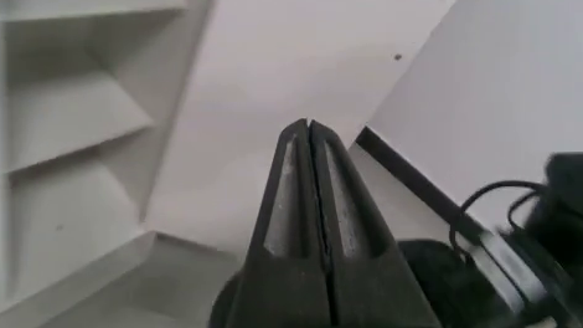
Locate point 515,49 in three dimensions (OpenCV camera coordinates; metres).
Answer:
(0.489, -0.252, 0.886)

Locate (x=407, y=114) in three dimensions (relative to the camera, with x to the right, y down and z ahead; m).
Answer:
(0.305, -0.131, 1.076)

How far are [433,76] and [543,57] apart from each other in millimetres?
233

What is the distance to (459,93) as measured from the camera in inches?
38.75

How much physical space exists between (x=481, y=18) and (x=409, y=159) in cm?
39.7

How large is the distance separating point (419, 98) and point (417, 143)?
12.2 centimetres

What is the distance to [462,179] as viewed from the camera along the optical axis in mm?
1062

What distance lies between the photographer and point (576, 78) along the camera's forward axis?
848 mm

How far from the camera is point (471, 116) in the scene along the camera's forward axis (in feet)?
3.24

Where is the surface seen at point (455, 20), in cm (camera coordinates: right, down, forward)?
(37.5, -32.9, 92.2)

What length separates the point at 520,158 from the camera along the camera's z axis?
0.96 meters

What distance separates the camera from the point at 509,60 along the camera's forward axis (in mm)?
900

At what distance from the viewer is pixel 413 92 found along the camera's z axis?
1045 mm

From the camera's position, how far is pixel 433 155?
3.547 ft

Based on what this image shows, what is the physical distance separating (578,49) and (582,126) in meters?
0.16

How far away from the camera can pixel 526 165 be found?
0.96 m
